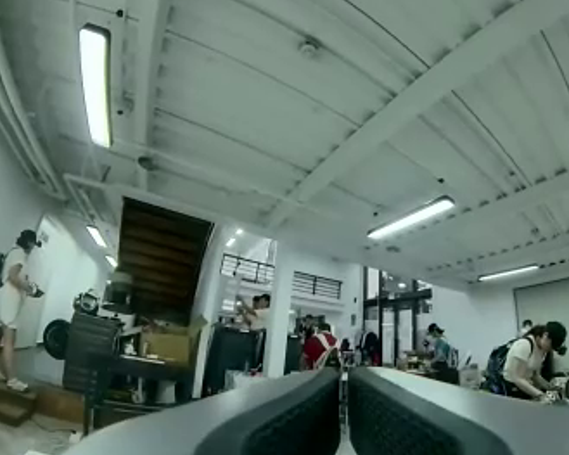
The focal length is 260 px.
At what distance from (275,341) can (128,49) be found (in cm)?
312.8

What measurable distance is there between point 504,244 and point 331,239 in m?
2.85

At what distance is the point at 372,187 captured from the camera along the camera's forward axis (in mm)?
2620

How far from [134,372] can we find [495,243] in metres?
4.90

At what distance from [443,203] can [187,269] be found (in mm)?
3618

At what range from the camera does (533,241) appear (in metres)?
2.99

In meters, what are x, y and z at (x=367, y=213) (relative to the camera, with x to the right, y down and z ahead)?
(1.016, -0.180, 3.108)

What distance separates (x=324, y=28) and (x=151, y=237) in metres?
3.42

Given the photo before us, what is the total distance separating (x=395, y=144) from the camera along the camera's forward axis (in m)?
2.01

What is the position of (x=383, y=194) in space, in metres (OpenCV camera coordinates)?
(1.057, -0.371, 2.689)

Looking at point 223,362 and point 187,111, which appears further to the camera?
point 223,362

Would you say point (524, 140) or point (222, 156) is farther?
point (222, 156)

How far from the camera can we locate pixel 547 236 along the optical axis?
2785 mm

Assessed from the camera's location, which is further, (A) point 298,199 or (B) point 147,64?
(A) point 298,199

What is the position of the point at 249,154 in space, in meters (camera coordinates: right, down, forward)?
(-0.335, -0.685, 2.474)

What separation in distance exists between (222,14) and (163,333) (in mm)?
2933

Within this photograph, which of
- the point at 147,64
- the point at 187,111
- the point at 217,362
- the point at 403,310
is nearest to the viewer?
the point at 147,64

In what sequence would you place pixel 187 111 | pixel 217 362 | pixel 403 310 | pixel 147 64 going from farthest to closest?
pixel 403 310 → pixel 217 362 → pixel 187 111 → pixel 147 64

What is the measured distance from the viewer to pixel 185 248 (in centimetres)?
384.8

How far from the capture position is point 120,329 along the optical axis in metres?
2.59

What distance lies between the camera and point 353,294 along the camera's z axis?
432.3cm

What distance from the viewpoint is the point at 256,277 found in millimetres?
3859

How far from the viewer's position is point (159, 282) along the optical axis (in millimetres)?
4010
